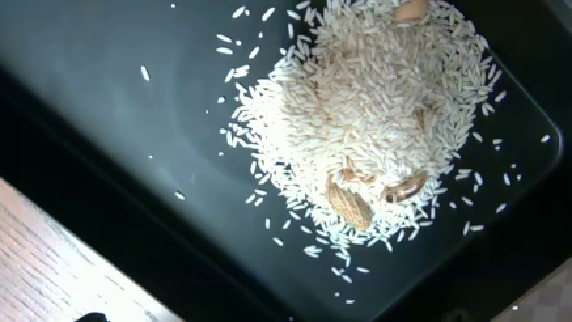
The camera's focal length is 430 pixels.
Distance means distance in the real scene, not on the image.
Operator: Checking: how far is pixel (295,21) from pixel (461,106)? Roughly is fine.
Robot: 8 cm
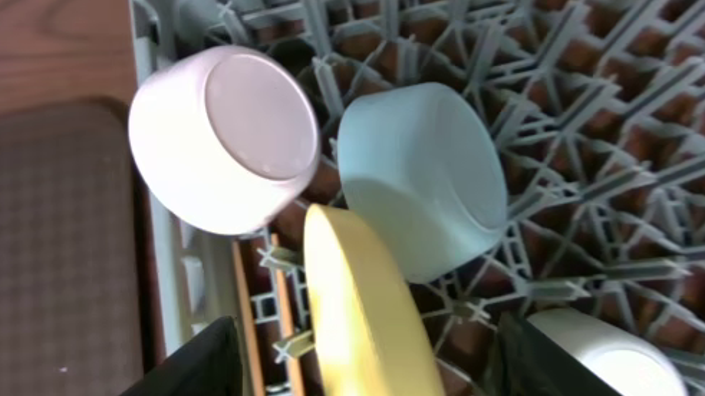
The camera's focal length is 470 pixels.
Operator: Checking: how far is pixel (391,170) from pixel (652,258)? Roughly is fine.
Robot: 21 cm
